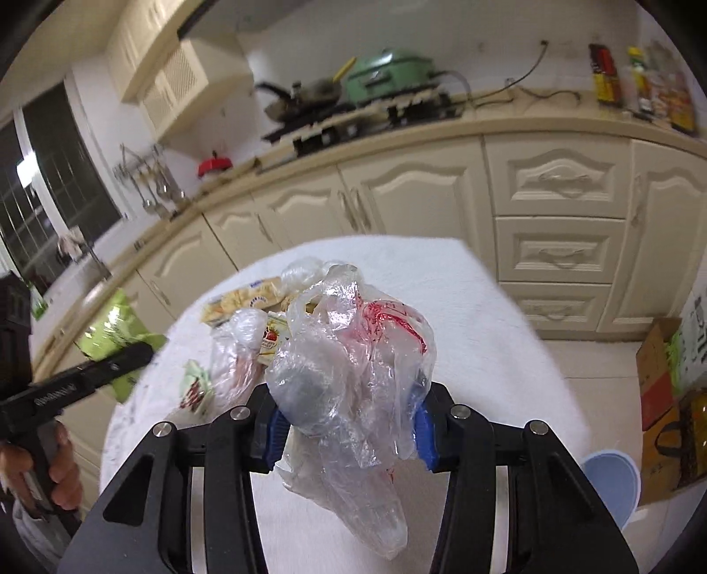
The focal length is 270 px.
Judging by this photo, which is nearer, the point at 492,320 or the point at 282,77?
the point at 492,320

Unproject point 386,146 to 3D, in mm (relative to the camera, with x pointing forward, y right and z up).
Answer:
(605, 99, 356)

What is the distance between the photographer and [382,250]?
0.33m

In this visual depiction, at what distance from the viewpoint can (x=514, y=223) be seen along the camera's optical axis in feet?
1.93

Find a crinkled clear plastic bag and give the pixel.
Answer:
(354, 353)

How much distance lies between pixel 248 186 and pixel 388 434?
0.99m

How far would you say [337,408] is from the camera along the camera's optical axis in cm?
8.0

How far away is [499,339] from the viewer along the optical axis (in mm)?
173

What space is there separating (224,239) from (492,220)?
1.11m

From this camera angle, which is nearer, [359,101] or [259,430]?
[259,430]

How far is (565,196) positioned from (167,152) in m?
2.00

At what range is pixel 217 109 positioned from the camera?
1262 millimetres

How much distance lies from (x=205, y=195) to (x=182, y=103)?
60.9cm

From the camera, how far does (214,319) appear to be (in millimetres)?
329

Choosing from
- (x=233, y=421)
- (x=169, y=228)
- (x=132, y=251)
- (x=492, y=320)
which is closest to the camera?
(x=233, y=421)

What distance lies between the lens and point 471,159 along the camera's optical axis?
53.3cm

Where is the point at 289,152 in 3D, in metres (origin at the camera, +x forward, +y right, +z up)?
(1.114, -0.258, 0.632)

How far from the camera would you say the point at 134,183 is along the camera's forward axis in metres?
1.16
